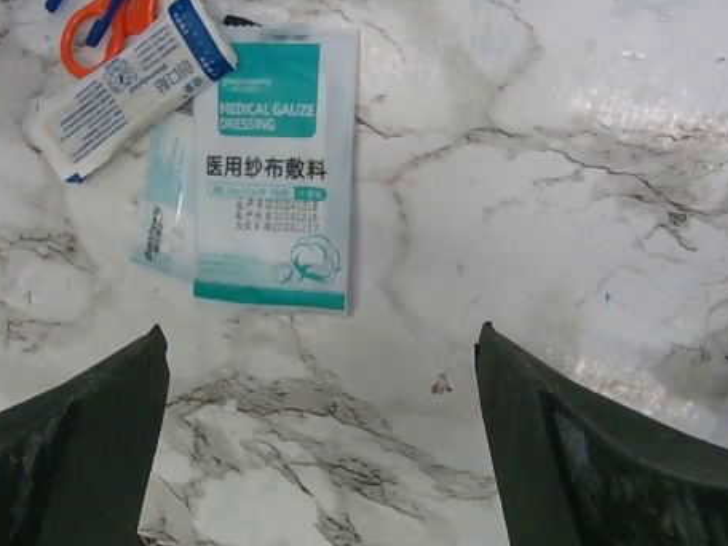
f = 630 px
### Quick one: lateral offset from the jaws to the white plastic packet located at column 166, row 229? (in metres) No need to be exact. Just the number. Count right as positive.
-0.06

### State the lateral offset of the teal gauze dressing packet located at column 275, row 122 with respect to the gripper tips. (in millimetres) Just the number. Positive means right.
-17

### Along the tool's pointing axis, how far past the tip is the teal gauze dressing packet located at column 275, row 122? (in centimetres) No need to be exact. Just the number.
10

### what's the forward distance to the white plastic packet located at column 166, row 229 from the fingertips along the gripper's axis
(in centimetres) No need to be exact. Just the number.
8

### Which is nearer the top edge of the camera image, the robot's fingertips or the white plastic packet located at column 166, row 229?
the white plastic packet located at column 166, row 229

